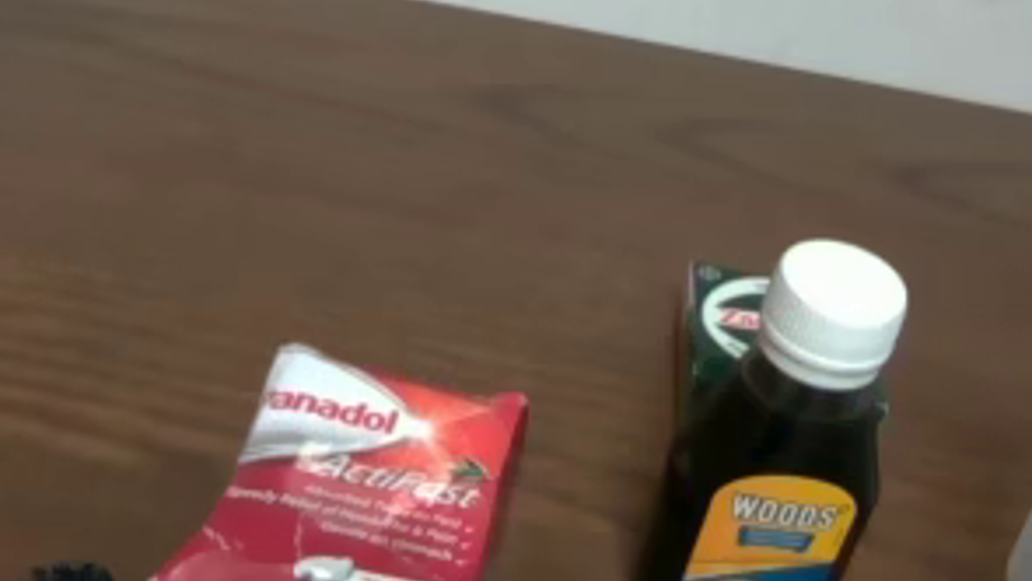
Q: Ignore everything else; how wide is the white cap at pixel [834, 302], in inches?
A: about 1.1 inches
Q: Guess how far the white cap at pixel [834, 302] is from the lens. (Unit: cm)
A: about 24.5 centimeters
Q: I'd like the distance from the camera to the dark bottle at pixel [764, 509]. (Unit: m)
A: about 0.266 meters
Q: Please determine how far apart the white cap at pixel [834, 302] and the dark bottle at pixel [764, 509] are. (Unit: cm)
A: about 5.5 centimeters
